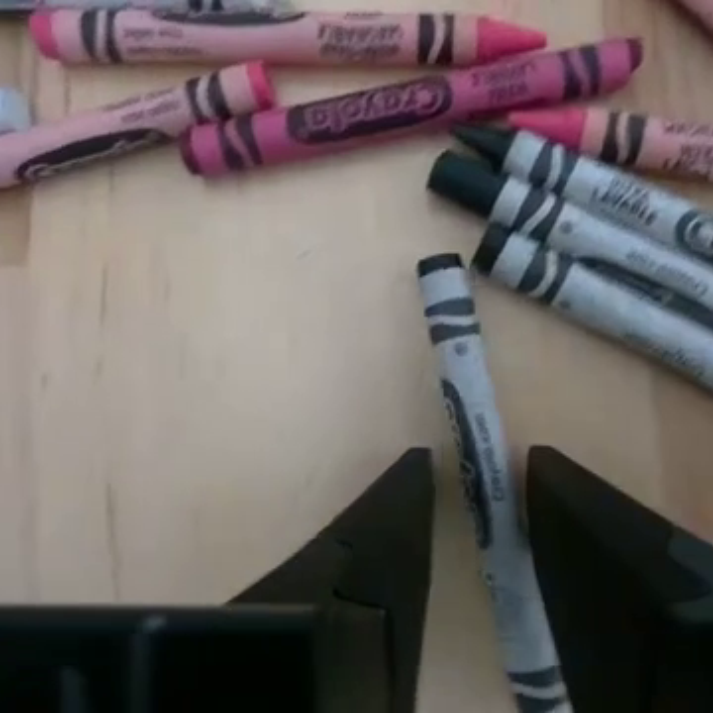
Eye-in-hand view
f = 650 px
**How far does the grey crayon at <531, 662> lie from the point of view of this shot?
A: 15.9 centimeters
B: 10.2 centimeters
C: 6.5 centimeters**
B: 10.2 centimeters

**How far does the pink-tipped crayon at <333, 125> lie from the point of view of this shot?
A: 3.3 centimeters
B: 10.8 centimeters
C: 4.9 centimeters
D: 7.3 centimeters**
B: 10.8 centimeters

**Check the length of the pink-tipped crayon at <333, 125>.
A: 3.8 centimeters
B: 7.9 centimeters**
B: 7.9 centimeters

